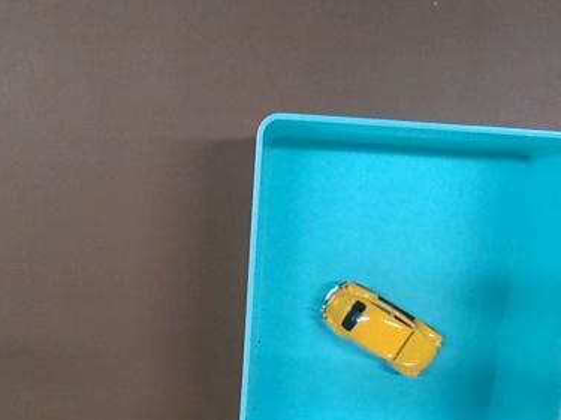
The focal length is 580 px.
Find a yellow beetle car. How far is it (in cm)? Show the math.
Pixel: (367, 320)
Edge pixels: (326, 295), (431, 359)
Span in the image = √((431 − 326)² + (359 − 295)²) = 123 px
Physical span ≈ 10.4 cm
Depth = focal length × physical span ÷ span in the image = 580 × 10.4 ÷ 123 = 49.0 cm
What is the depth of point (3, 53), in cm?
46.5
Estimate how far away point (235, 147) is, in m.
0.481
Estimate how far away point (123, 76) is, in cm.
46.9
